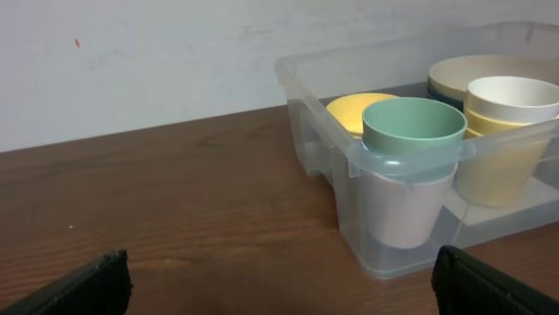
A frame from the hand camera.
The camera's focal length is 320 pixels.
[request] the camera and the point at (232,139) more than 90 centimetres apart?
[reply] no
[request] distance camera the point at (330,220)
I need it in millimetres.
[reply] Close to 349 millimetres.
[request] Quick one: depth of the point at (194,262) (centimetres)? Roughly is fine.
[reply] About 31 centimetres from the camera.
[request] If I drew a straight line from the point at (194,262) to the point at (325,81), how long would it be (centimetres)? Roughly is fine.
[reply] About 28 centimetres, straight-line.
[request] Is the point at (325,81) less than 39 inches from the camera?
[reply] yes
